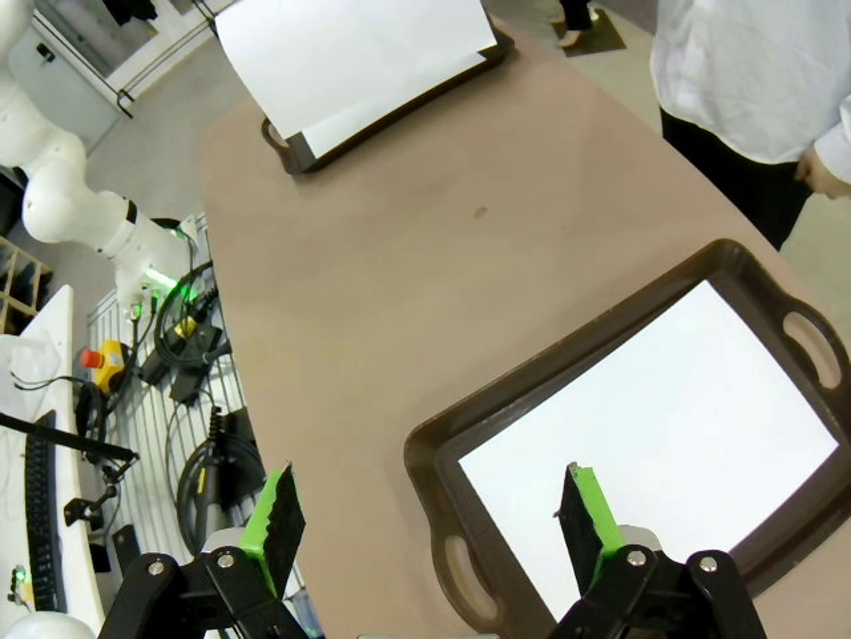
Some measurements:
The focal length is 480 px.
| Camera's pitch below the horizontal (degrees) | 59 |
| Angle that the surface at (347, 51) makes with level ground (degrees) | 74 |
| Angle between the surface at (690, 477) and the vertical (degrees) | 89 |
